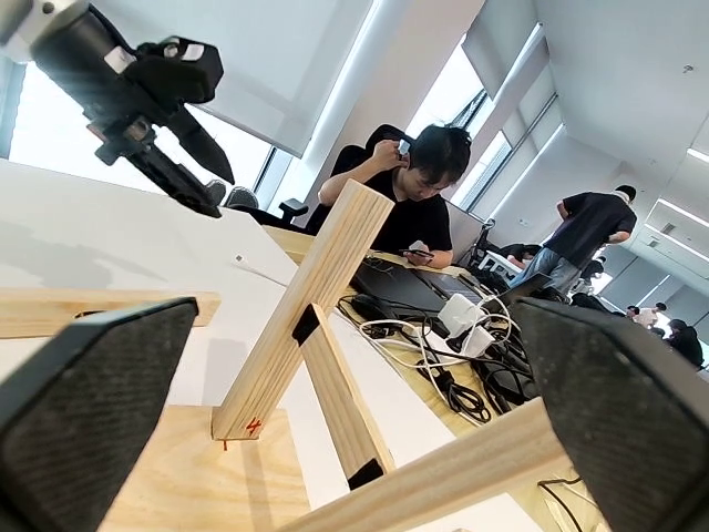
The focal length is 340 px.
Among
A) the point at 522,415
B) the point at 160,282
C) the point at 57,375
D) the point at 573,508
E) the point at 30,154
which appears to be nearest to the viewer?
the point at 57,375

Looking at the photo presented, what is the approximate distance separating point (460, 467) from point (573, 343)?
80 millimetres

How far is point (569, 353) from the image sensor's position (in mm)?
70

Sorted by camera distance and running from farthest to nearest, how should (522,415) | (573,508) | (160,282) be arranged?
(573,508)
(160,282)
(522,415)

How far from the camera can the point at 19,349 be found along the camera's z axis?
0.838ft

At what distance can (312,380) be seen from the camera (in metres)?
0.213

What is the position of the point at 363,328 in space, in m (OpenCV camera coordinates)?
(0.018, 0.075, 0.586)

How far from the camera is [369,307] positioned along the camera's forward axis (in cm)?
63.6

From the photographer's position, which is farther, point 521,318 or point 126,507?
point 126,507

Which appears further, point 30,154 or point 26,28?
point 30,154

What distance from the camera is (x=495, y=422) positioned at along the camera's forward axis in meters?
0.120

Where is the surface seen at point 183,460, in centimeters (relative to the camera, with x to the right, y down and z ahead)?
(-11.4, 11.7, 22.6)

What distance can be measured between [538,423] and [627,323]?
0.062m

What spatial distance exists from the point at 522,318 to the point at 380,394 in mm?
390

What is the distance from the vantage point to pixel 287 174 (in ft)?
6.302

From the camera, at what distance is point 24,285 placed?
11.86 inches

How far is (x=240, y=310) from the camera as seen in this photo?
1.444 ft

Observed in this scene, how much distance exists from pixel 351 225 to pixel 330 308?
0.066m

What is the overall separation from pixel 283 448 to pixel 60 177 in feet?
1.618

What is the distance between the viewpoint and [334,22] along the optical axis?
5.346 ft

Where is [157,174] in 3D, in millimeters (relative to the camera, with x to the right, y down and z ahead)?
(-148, -84, 255)

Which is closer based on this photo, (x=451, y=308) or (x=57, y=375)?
(x=57, y=375)

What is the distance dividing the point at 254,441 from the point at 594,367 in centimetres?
26.0
